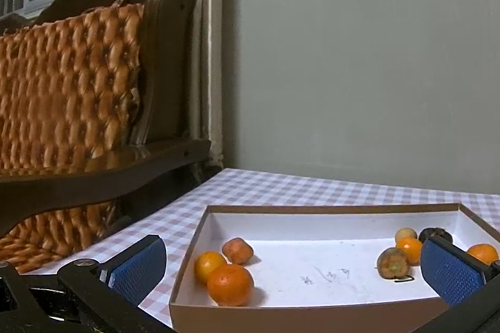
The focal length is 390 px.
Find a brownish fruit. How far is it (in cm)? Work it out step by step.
Location: (392, 266)
Endpoints: (376, 263), (409, 263)
Size in pixels = 409 - 376 = 33 px
True size ≈ 3.4 cm
Depth = focal length · true size / size in pixels = 390 · 3.4 / 33 = 40.2 cm
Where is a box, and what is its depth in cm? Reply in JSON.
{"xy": [319, 287], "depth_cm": 36.8}
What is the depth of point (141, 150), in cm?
63.7
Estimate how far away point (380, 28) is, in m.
0.711
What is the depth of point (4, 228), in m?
0.332
